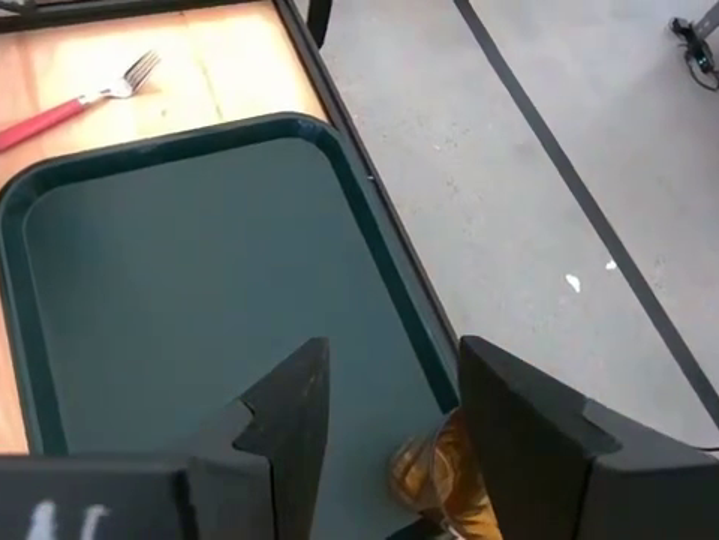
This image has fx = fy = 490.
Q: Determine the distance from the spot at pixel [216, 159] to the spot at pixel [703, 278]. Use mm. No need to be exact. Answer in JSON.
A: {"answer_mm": 1902}
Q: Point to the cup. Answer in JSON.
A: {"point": [430, 474]}
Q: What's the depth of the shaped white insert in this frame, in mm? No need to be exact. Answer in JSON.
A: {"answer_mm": null}
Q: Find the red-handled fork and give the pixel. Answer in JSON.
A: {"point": [72, 104]}
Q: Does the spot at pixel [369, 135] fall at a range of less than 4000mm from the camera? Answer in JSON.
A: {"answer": true}
